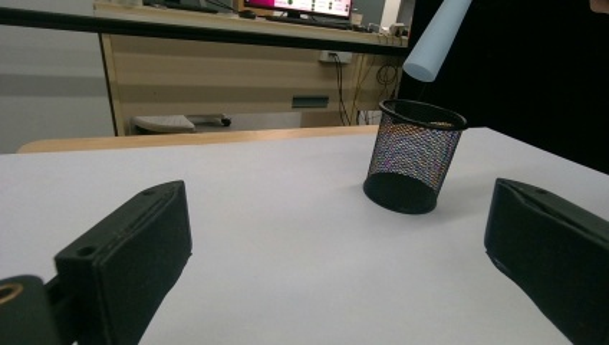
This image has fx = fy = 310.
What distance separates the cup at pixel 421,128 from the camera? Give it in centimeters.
28.0
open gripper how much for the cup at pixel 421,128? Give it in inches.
2.9
